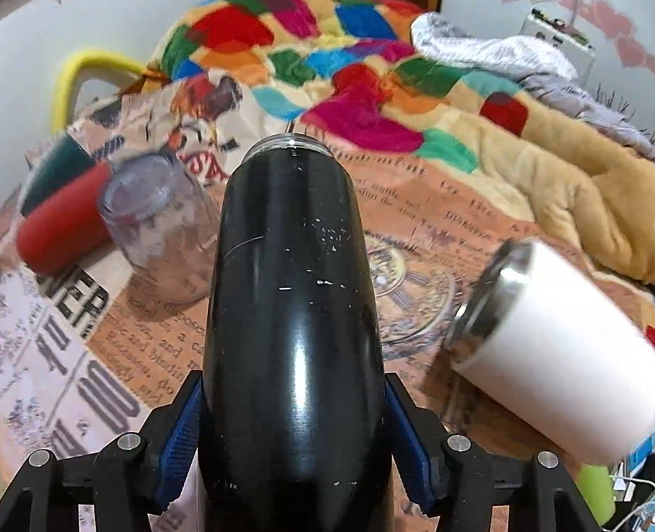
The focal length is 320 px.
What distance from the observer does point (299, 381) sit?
80 millimetres

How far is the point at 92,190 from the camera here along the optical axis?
0.644ft

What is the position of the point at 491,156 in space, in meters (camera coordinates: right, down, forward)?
(0.243, -0.164, 0.415)

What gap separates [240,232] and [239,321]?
0.03 meters

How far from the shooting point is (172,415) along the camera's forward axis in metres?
0.08

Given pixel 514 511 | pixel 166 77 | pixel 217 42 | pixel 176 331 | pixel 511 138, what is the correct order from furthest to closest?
1. pixel 166 77
2. pixel 217 42
3. pixel 511 138
4. pixel 176 331
5. pixel 514 511

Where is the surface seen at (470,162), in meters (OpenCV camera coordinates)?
(0.207, -0.150, 0.418)

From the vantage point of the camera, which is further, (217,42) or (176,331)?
(217,42)

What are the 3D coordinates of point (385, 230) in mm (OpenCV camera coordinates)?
(63, -39, 347)

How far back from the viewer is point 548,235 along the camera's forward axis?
349 mm

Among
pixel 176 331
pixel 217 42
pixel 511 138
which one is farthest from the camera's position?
pixel 217 42

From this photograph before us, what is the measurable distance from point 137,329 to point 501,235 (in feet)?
1.25

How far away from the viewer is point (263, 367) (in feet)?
0.27

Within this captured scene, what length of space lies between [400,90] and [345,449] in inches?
22.52

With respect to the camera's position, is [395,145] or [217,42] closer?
[395,145]

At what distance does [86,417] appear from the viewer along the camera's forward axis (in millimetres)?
160

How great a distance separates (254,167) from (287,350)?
0.241 feet

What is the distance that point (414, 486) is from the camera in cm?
6.6

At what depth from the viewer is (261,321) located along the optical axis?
8.9 centimetres

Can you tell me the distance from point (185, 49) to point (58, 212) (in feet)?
1.60

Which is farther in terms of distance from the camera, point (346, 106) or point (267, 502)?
point (346, 106)

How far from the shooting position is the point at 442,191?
350 millimetres

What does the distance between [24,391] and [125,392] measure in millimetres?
117
